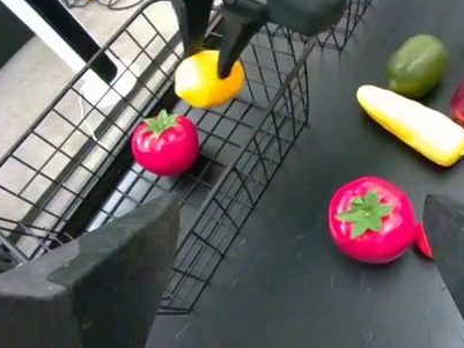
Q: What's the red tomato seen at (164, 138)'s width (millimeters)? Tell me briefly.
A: Maybe 68 millimeters.
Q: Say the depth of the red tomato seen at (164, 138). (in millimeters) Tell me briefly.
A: Approximately 387 millimeters.
